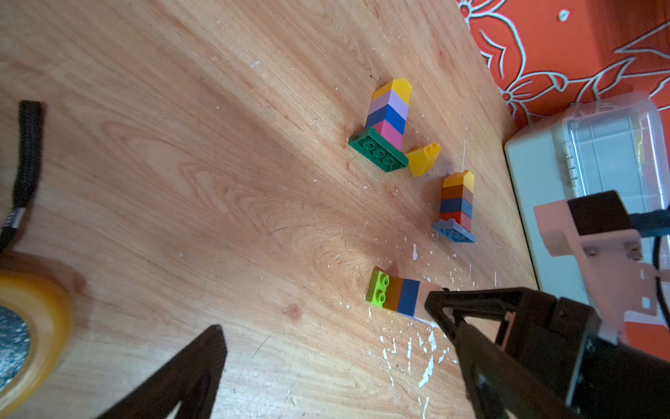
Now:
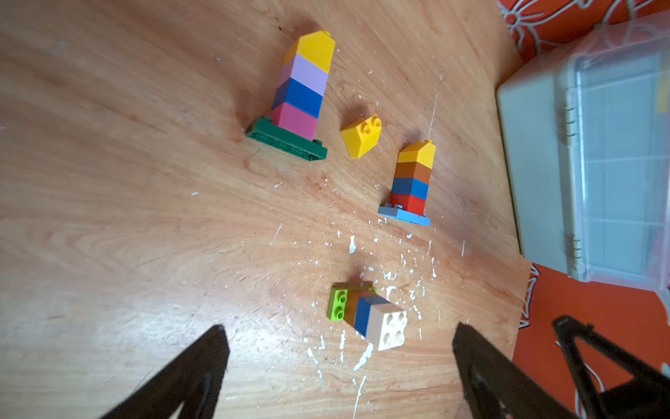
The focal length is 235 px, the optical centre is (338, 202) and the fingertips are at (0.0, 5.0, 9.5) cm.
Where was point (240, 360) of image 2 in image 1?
[333, 345]
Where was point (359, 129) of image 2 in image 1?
[425, 151]
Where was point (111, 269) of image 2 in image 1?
[257, 229]
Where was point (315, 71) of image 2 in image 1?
[401, 103]
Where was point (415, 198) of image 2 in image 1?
[464, 214]
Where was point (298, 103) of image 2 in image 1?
[391, 122]
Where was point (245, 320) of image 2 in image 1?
[339, 304]
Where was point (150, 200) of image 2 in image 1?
[288, 179]
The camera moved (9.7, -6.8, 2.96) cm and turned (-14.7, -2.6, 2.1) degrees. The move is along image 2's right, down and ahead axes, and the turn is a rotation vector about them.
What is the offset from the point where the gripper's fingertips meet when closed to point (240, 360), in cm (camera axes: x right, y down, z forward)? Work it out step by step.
Match in image 1: (333, 345)
Lens distortion: small
With the camera's turn undone = (333, 345) rotated by (14.7, 2.6, -2.1) degrees = (347, 272)
Shift in x = 347 − 240 = 107 px
Pixels from centre = 347 − 338 = 9 px
Depth = (focal length × move right − pixels from centre × move ahead) / shift = (235 × 9.7 − 9 × 2.96) / 107 = (2279.5 − 26.64) / 107 = 2252.86 / 107 = 21.1 cm
Right of the camera ≈ -8.7 cm
Down from the camera ≈ 13.4 cm
Offset = (right, down, depth) − fingertips = (-8.7, 13.4, 21.1) − (0.0, 5.0, 9.5) = (-8.7, 8.4, 11.6) cm
Between the fingers? no
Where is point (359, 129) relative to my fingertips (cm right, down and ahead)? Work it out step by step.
Match in image 1: (425, 151)
Lens distortion: small
With the camera's turn undone = (425, 151) rotated by (14.7, 2.6, -2.1) degrees = (443, 77)
Shift in x = 443 − 359 = 84 px
Pixels from centre = 443 − 338 = 105 px
Depth = (focal length × move right − pixels from centre × move ahead) / shift = (235 × 9.7 − 105 × 2.96) / 84 = (2279.5 − 310.8) / 84 = 1968.7 / 84 = 23.4 cm
Right of the camera ≈ 2.1 cm
Down from the camera ≈ -6.8 cm
Offset = (right, down, depth) − fingertips = (2.1, -6.8, 23.4) − (0.0, 5.0, 9.5) = (2.1, -11.8, 13.9) cm
Between the fingers? no
